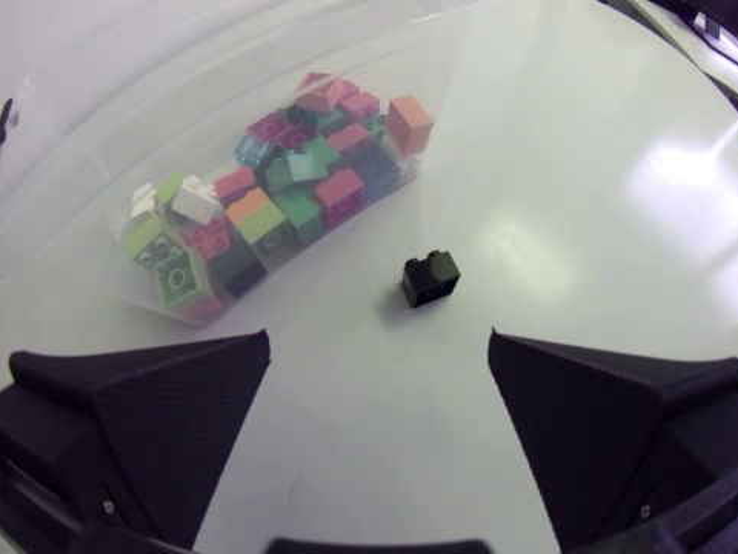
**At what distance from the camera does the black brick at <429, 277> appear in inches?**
8.3

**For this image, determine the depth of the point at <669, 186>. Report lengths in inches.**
10.8

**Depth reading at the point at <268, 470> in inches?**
7.7

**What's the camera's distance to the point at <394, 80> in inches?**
6.3

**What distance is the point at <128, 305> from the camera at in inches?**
9.6

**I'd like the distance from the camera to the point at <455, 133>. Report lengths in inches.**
11.9

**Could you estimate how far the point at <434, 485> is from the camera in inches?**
7.5

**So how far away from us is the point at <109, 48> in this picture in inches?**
12.6

